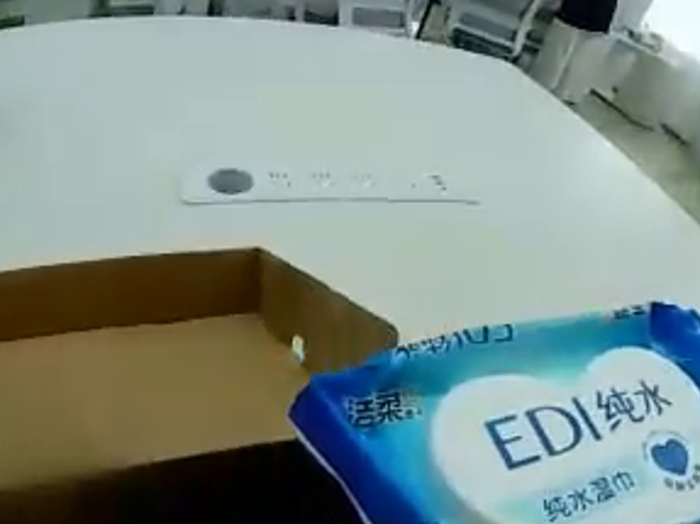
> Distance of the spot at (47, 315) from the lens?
10.3 inches.
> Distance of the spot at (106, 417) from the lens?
7.1 inches.
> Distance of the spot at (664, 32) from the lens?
154.6 inches.
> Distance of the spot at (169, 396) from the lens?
7.9 inches.
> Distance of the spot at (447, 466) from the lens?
4.8 inches.
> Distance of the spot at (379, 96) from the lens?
27.1 inches.
